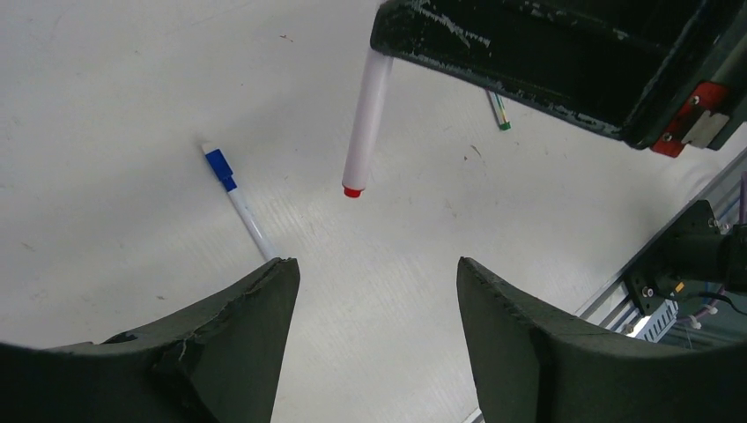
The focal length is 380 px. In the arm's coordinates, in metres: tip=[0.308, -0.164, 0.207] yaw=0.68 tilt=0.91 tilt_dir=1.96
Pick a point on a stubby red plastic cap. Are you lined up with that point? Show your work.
Stubby red plastic cap: at (353, 193)
Spot straight below the gripper: (299, 232)
Offset right in the picture ≈ -0.006 m (as if seen from straight overhead; perspective puts the point's pixel right of the landing spot)
Offset up in the picture ≈ 0.027 m
Picture right, in the arm's axes = (cos(yaw), sin(yaw)) = (cos(0.68), sin(0.68)) = (0.778, 0.629)
Picture up, in the arm's axes = (-sin(yaw), cos(yaw)) = (-0.629, 0.778)
Move = offset right × picture right + offset up × picture up = -0.006 × (0.778, 0.629) + 0.027 × (-0.629, 0.778) = (-0.022, 0.017) m
Goal = tip + move = (0.308, -0.164) + (-0.022, 0.017) = (0.286, -0.147) m
Distance to move = √((-0.022)² + 0.017²) = 0.028 m
Lined up (within 0.02 m)? 0.028 ≥ 0.02, so no
